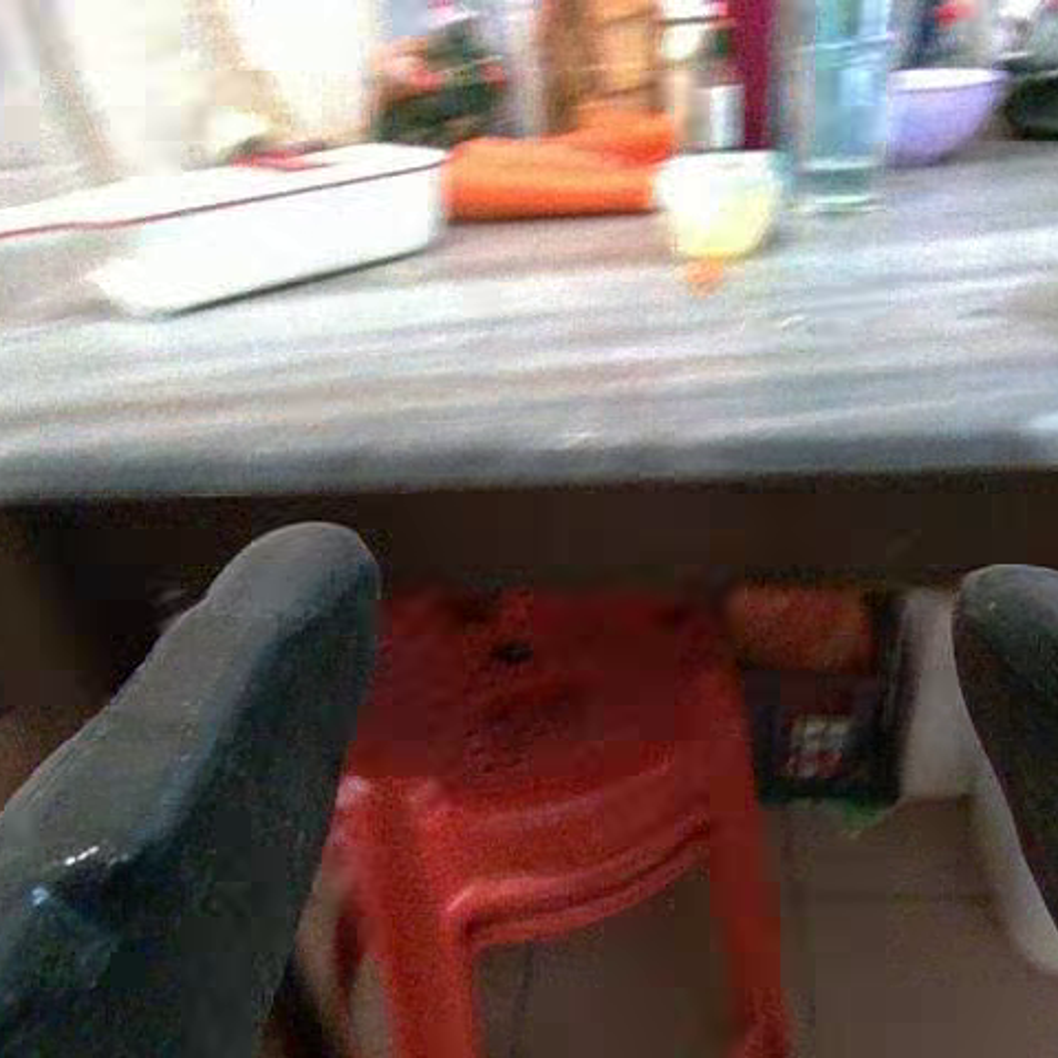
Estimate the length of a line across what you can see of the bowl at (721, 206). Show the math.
Real size ~ 6.7 cm
Opposite edges: (660, 206), (776, 206)
Size in the image = 776 - 660 = 116 px
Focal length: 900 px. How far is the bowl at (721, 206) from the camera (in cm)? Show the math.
Depth = focal length * real size / size in the image = 900 * 6.7 / 116 = 52.0 cm
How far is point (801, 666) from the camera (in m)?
1.010
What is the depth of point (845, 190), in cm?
59.4
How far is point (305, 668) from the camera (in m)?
0.077
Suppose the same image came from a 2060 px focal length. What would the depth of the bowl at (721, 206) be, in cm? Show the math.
Depth = focal length * real size / size in the image = 2060 * 6.7 / 116 = 119.0 cm
